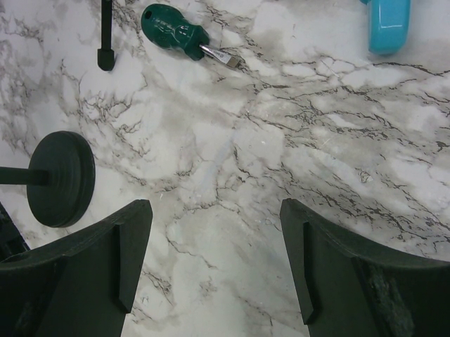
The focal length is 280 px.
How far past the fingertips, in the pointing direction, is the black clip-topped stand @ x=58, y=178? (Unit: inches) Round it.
4 in
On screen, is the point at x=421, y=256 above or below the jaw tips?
below
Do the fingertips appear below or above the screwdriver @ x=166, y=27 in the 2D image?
below
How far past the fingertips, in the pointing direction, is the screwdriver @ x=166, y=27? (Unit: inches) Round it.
6 in
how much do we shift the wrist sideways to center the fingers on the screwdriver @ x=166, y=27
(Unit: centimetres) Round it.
left 4 cm
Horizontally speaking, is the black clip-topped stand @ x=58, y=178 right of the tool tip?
no
